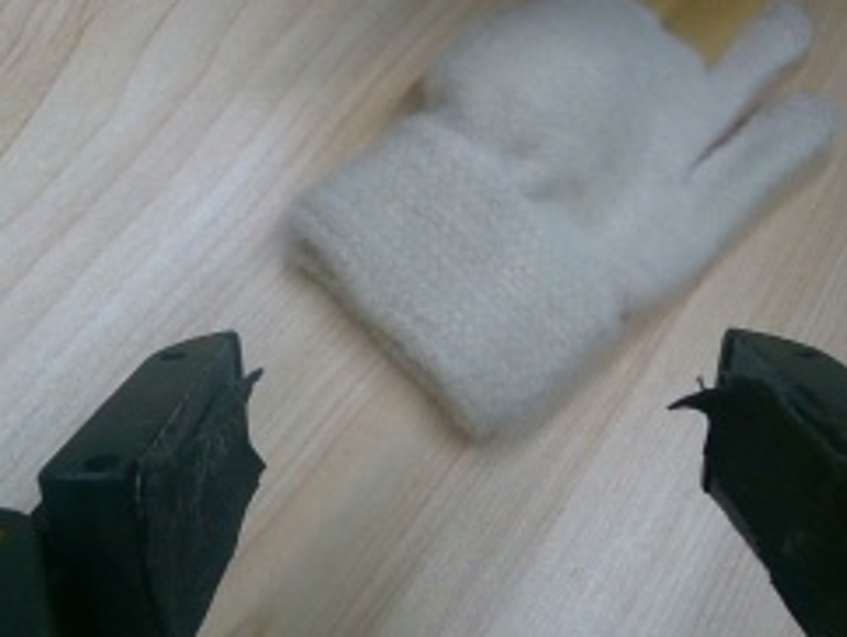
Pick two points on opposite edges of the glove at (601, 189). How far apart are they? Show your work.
Physical size: about 8.6 cm
Edge pixels: (457, 42), (687, 278)
Apparent size = sqrt((687 - 457)^2 + (278 - 42)^2) = 330 px
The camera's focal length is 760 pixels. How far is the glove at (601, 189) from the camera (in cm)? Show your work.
Distance from the camera = focal length * physical size / apparent size = 760 * 8.6 / 330 = 19.8 cm
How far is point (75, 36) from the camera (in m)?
0.199
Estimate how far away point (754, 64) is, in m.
0.236
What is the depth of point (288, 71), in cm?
21.0
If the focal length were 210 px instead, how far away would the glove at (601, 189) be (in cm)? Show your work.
Distance from the camera = focal length * physical size / apparent size = 210 * 8.6 / 330 = 5.5 cm
